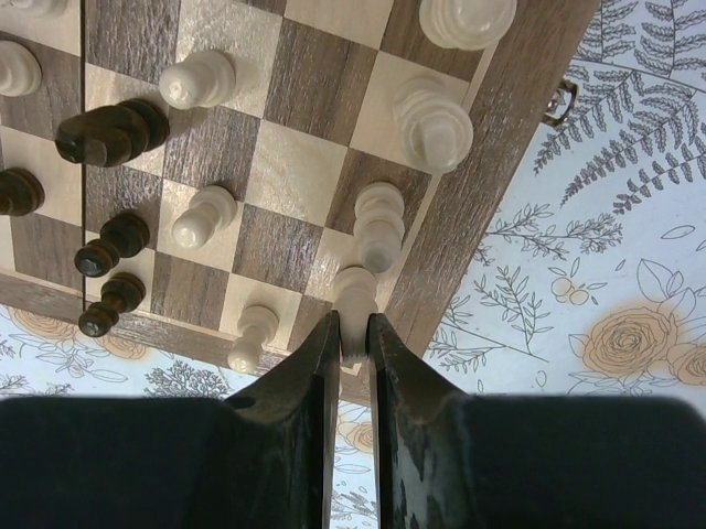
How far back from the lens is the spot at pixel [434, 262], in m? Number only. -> 0.163
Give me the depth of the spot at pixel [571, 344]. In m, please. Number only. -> 0.207
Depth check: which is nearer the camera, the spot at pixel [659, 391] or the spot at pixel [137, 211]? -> spot at pixel [137, 211]
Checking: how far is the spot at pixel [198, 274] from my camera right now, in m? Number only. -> 0.171
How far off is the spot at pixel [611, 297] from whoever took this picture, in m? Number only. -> 0.193
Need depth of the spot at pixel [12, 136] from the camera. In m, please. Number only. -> 0.149
